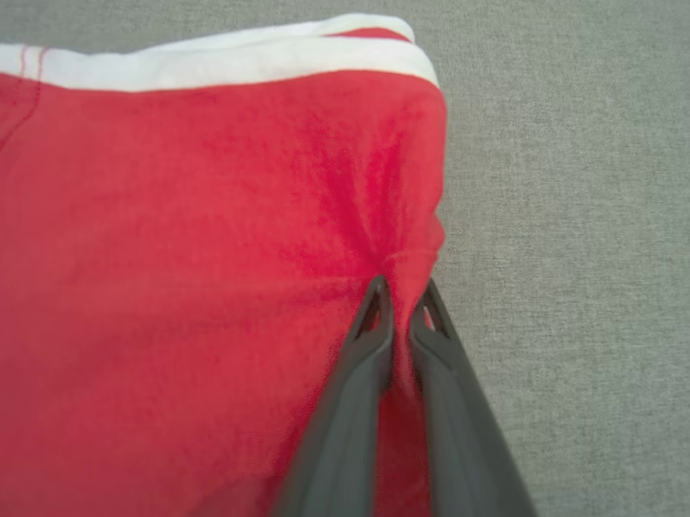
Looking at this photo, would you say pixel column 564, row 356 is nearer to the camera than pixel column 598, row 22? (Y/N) Y.
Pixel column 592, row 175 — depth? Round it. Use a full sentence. From where the picture was taken, pixel column 592, row 175 is about 15 centimetres away.
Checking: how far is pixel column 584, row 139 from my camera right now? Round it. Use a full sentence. The camera is separated from pixel column 584, row 139 by 16 centimetres.
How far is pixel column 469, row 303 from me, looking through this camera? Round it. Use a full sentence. The distance between the camera and pixel column 469, row 303 comes out to 14 centimetres.
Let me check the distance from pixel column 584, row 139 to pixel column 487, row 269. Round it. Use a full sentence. Taking depth into account, pixel column 584, row 139 and pixel column 487, row 269 are 8 centimetres apart.
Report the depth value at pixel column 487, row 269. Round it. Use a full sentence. From the viewpoint of this photo, pixel column 487, row 269 is 14 centimetres away.
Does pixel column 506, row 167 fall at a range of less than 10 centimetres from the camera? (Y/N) N.
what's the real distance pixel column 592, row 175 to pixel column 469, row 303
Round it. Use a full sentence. The straight-line distance between pixel column 592, row 175 and pixel column 469, row 303 is 8 centimetres.
